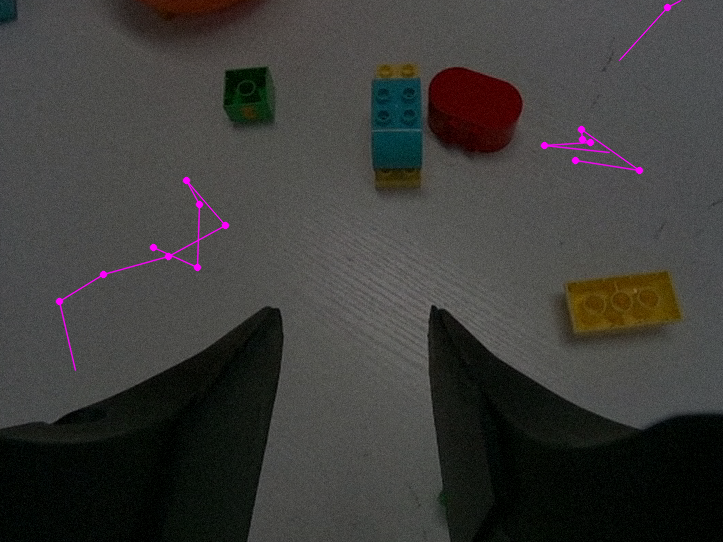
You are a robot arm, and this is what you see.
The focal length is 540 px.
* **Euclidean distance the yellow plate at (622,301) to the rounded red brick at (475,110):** 6.0 inches.
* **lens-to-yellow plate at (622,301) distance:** 12.6 inches.
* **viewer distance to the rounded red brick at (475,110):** 13.7 inches.
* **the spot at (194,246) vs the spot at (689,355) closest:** The spot at (689,355).
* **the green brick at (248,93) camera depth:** 15.3 inches.
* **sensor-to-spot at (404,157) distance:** 13.2 inches.
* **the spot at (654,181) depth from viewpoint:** 14.0 inches.
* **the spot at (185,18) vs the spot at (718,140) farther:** The spot at (185,18).
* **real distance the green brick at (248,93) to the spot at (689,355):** 13.5 inches.
